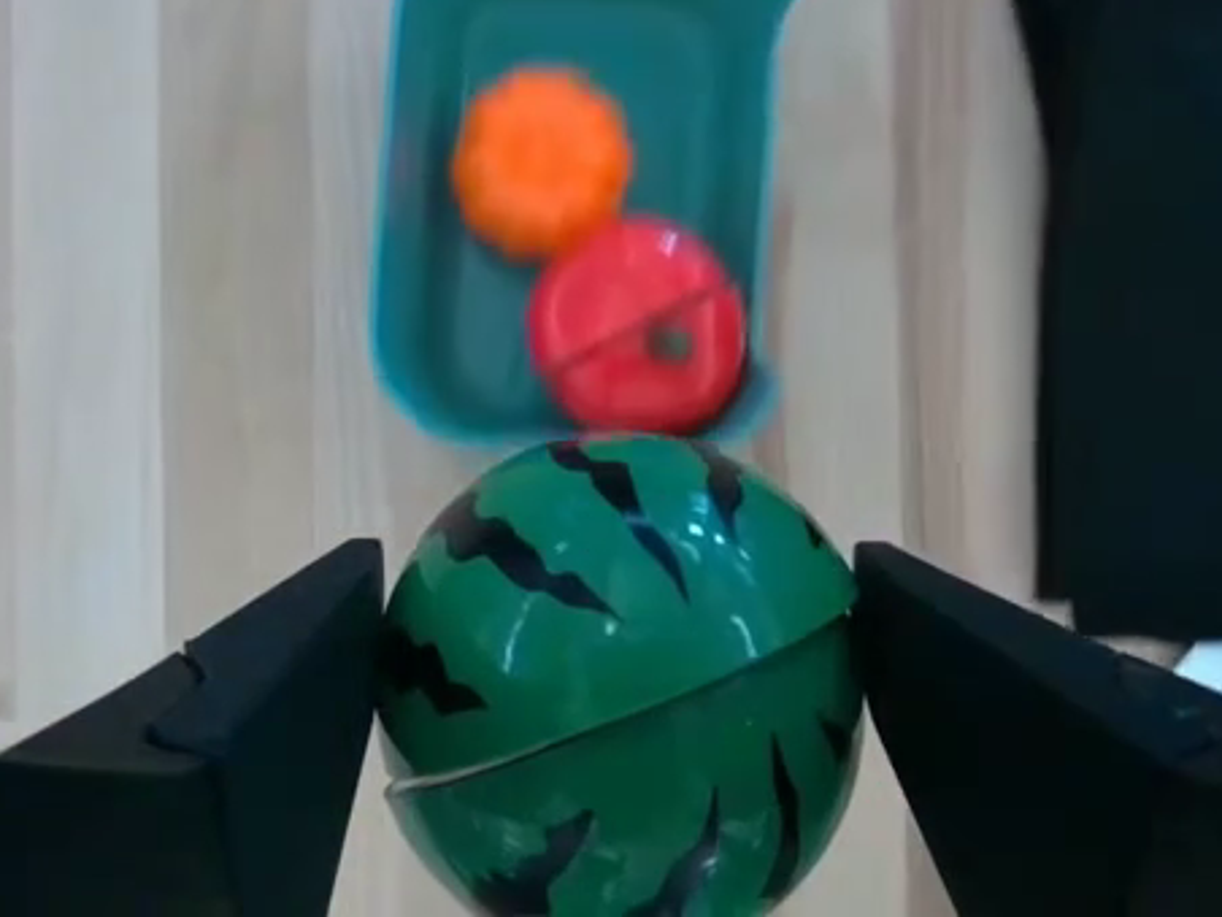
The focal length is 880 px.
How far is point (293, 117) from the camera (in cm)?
26.7
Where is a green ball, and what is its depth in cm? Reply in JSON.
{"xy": [620, 704], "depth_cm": 7.8}
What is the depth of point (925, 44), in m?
0.272
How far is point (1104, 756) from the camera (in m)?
0.064
